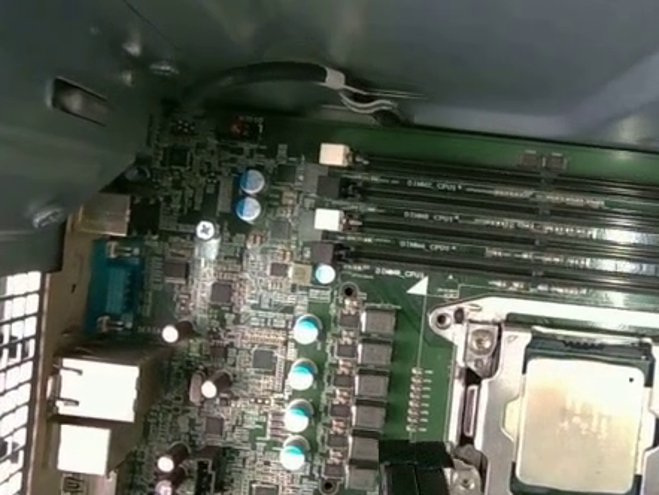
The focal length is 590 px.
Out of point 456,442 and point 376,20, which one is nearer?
point 376,20

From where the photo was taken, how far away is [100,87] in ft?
0.420

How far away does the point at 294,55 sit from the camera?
141 millimetres

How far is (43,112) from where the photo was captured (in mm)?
112

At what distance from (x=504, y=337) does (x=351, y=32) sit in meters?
0.113

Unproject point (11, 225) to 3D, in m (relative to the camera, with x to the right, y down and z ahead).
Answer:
(-0.068, -0.005, 0.129)

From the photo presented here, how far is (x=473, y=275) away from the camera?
0.641ft

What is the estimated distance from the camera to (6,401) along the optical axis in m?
0.160

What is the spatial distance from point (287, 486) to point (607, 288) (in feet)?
0.415

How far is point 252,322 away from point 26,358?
6.7 centimetres

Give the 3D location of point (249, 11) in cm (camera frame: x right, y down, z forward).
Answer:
(-1.5, -4.6, 11.3)

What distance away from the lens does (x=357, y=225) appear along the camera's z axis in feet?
0.636

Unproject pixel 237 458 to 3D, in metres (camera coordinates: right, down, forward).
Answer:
(-0.031, 0.071, 0.205)

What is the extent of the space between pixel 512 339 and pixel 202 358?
10.3 centimetres

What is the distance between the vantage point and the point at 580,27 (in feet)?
0.332

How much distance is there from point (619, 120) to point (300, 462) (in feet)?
0.469

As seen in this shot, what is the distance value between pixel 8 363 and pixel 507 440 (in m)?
0.148

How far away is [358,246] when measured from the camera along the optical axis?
0.196 metres

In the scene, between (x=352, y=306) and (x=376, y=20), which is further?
(x=352, y=306)

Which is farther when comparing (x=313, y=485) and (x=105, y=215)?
(x=313, y=485)

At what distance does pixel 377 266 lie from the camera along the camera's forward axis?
19.8cm

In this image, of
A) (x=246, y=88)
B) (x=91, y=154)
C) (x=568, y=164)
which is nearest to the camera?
(x=91, y=154)

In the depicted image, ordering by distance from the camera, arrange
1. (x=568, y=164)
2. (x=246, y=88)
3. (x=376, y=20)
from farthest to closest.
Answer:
(x=568, y=164)
(x=246, y=88)
(x=376, y=20)
